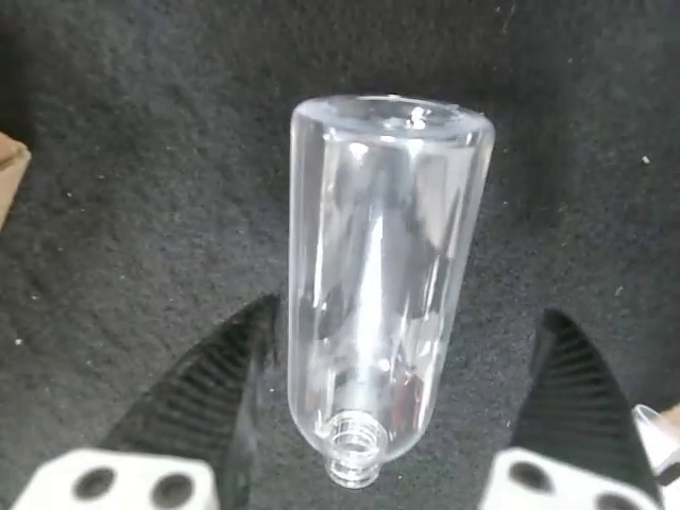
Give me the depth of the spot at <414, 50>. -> 11.1 cm.
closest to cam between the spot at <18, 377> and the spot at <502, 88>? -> The spot at <502, 88>.
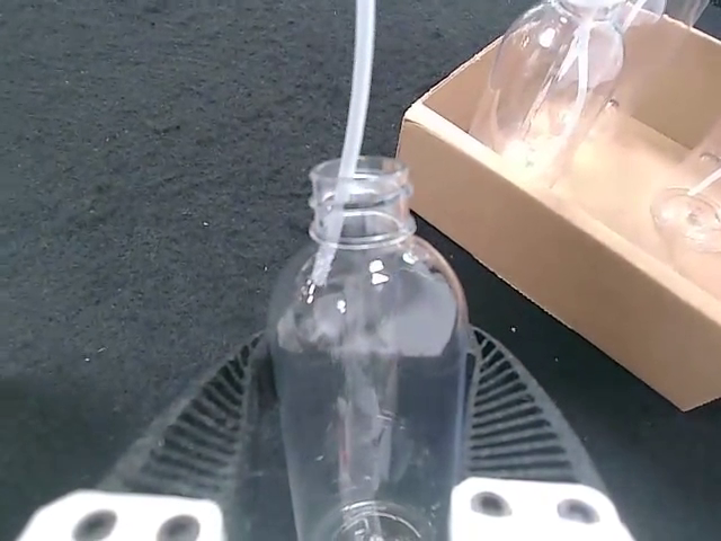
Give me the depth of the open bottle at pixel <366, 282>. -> 11.8 cm.
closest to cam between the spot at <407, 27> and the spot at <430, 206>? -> The spot at <430, 206>.
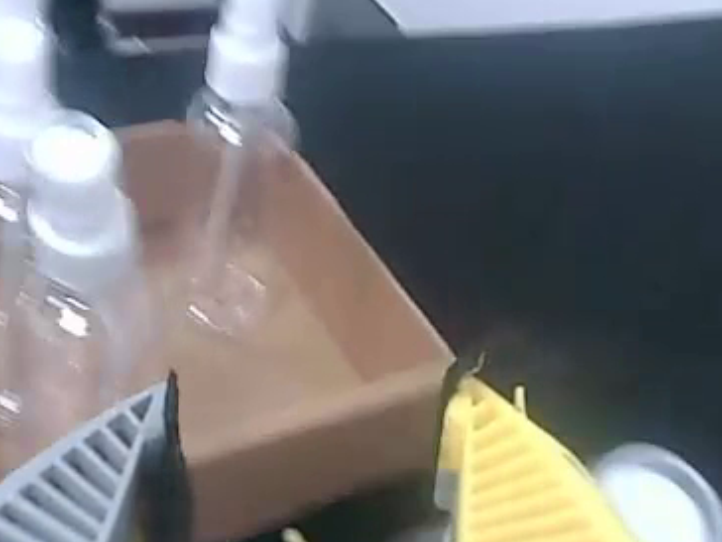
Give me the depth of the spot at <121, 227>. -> 20.1 cm.
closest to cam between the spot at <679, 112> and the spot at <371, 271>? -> The spot at <371, 271>.
